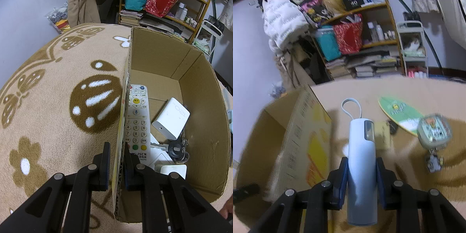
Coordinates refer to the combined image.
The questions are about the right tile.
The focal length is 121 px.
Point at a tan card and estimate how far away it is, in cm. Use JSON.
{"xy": [382, 137], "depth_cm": 20.2}
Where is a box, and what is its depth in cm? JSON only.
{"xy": [307, 141], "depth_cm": 15.4}
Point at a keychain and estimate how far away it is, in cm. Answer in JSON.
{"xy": [434, 134], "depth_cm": 15.8}
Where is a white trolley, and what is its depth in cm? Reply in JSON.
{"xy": [413, 49], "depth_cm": 69.5}
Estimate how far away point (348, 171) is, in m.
0.10
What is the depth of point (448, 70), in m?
0.88
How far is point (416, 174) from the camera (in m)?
0.16
